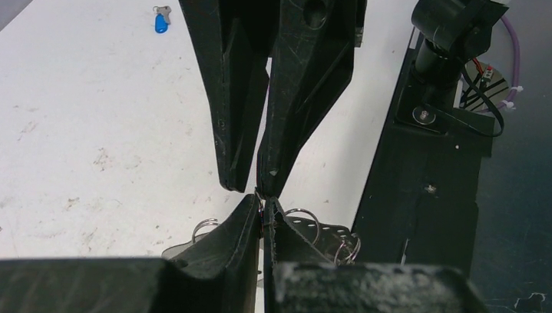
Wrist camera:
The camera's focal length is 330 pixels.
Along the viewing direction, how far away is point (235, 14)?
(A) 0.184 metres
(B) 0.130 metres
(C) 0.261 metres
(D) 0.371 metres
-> B
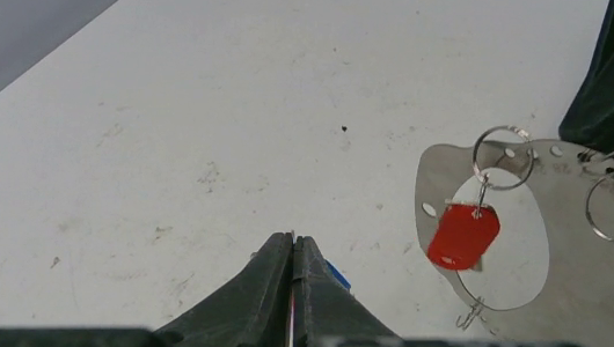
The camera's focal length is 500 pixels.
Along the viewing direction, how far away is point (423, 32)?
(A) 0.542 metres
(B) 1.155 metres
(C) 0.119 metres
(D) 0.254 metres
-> A
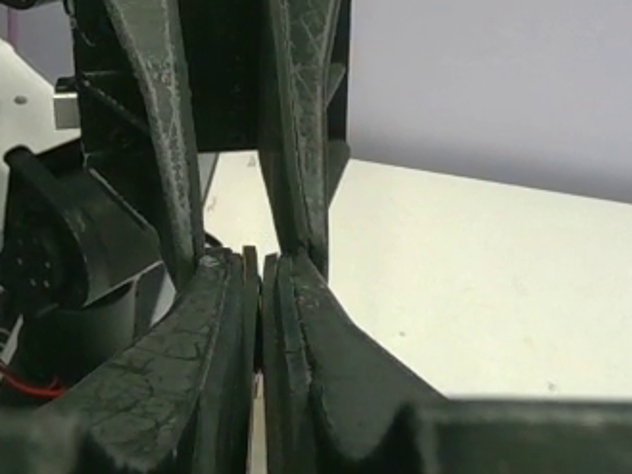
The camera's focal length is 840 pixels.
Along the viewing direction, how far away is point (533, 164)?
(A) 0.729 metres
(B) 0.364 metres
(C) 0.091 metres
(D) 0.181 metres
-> A
